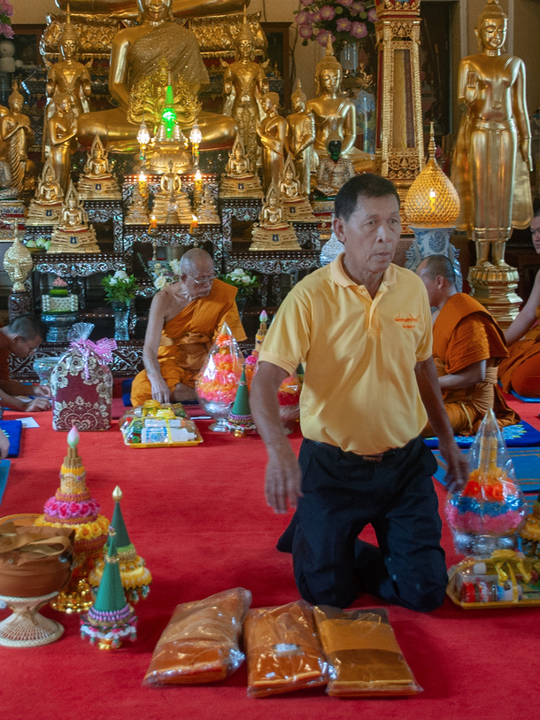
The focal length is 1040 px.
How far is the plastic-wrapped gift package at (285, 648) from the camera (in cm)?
268.5
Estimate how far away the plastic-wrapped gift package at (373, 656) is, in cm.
266.4
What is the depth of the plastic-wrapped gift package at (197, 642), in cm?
272.7
